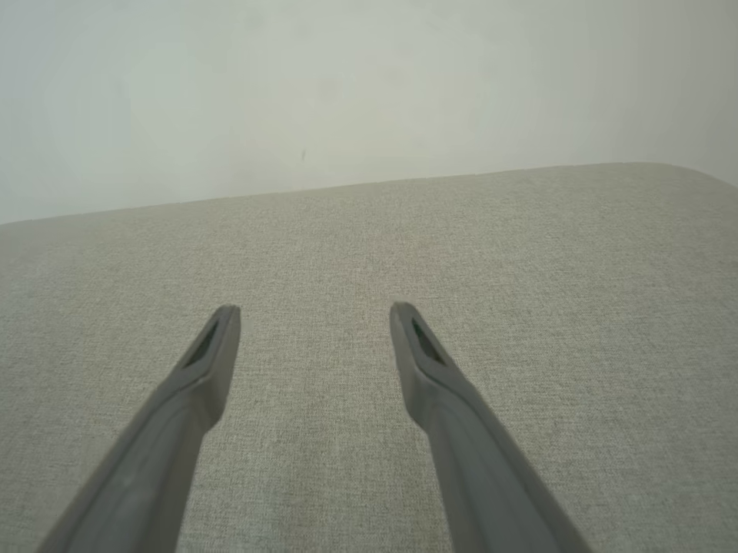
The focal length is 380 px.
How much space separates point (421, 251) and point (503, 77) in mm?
380

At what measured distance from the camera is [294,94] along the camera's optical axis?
55.9 cm

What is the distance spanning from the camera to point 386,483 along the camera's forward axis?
0.542 feet

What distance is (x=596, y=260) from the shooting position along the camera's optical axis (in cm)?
28.0

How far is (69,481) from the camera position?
0.169 meters

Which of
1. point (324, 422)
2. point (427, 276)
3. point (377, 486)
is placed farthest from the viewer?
point (427, 276)

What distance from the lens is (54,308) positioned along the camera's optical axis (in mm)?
274

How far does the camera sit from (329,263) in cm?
29.5

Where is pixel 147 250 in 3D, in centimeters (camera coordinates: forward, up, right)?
(33.9, 2.5, -21.0)

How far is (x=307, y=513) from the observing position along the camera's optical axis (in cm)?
15.7

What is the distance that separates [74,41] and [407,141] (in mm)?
516

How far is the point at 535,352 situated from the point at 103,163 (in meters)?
0.720

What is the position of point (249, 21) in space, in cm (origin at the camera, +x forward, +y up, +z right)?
(51.3, 34.6, -16.2)

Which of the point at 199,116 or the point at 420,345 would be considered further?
the point at 199,116

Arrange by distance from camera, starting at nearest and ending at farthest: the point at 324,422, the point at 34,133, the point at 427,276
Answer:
1. the point at 324,422
2. the point at 427,276
3. the point at 34,133

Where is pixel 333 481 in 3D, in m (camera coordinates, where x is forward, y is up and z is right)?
(0.166, -0.095, -0.016)

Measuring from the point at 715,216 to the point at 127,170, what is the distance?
30.36 inches

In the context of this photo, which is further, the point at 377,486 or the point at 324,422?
the point at 324,422

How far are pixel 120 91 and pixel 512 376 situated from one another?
0.672 m

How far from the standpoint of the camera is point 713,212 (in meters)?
0.342

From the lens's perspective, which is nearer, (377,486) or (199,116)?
(377,486)

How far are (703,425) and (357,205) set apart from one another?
0.996ft

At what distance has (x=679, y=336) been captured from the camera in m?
0.220
